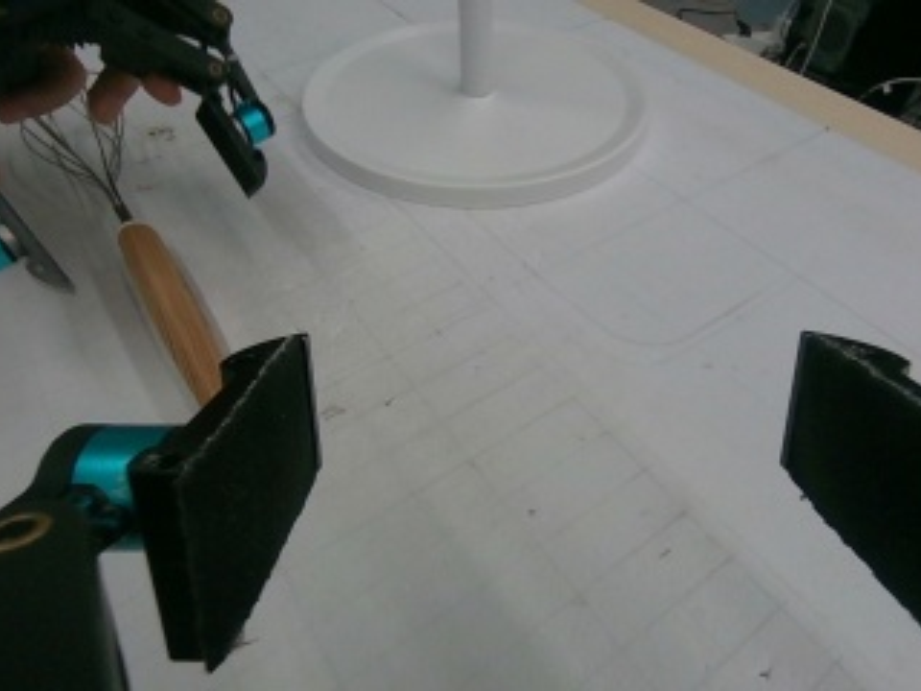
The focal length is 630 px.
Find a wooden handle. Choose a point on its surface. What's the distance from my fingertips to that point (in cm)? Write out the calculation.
Where the fingertips would meet: pixel (535, 381), depth ≈ 11.2 cm
Wooden handle: pixel (174, 309), depth ≈ 24.0 cm
Ahead = object depth - fingertip depth = 24.0 - 11.2 = 12.8 cm
Right of the fingertips ≈ -12.9 cm
Down from the fingertips ≈ -2.0 cm
Total distance = sqrt(ahead^2 + right^2 + down^2) = sqrt(12.8^2 + (-12.9)^2 + (-2.0)^2) = 18.3 cm
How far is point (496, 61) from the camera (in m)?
0.40
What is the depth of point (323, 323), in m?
0.26
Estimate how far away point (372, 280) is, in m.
0.28
